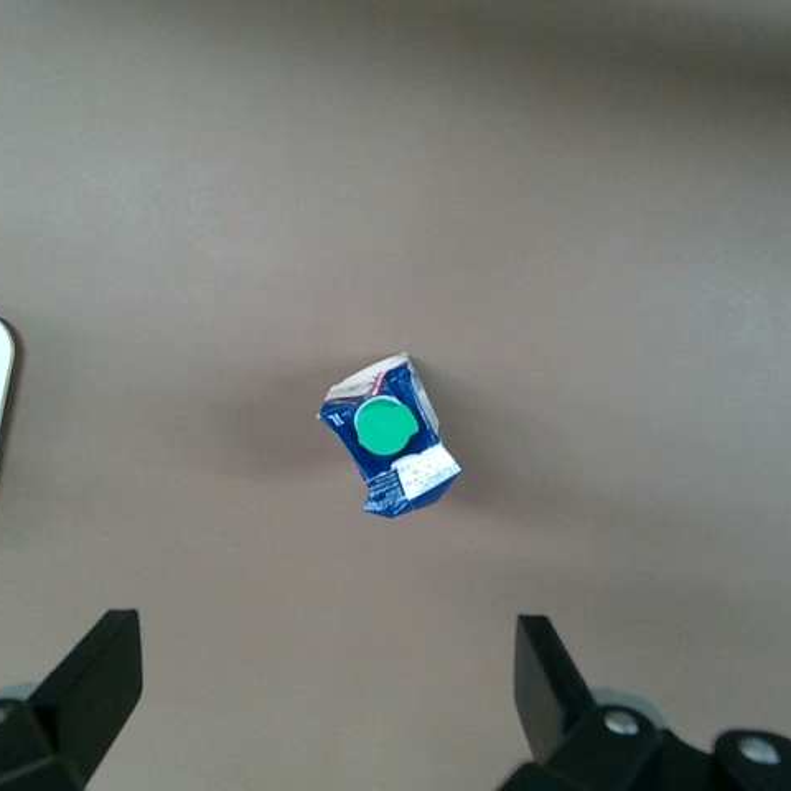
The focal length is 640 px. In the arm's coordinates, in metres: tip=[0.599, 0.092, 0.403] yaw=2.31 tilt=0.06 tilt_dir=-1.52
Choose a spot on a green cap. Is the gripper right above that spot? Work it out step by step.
Green cap: at (384, 424)
Where the gripper would land: (373, 469)
Error right in the picture ≈ 0.008 m
Error up in the picture ≈ 0.028 m
Picture right, in the arm's axes = (cos(yaw), sin(yaw)) = (cos(2.31), sin(2.31)) = (-0.674, 0.739)
Picture up, in the arm's axes = (-sin(yaw), cos(yaw)) = (-0.739, -0.674)
Move = error right · picture right + error up · picture up = 0.008 · (-0.674, 0.739) + 0.028 · (-0.739, -0.674) = (-0.026, -0.013) m
Target = tip + move = (0.599, 0.092) + (-0.026, -0.013) = (0.573, 0.079) m
Length of the move = √((-0.026)² + (-0.013)²) = 0.029 m
Lined up (within 0.02 m)? 0.029 ≥ 0.02, so no
